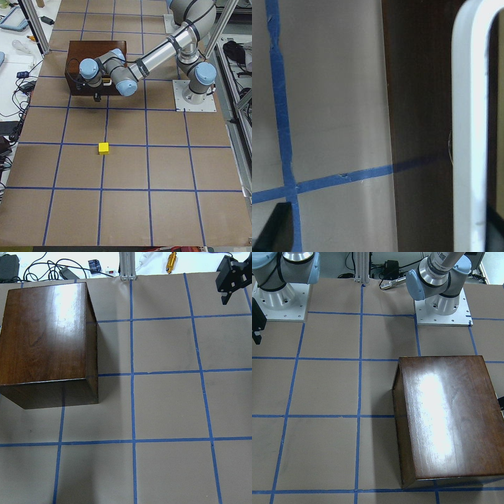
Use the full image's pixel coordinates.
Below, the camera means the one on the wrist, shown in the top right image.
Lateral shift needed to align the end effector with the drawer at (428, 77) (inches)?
It's 1.5 in right.
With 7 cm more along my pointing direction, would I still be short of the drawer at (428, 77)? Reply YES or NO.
NO
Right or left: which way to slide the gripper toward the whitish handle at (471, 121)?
Right, as far as I can tell.
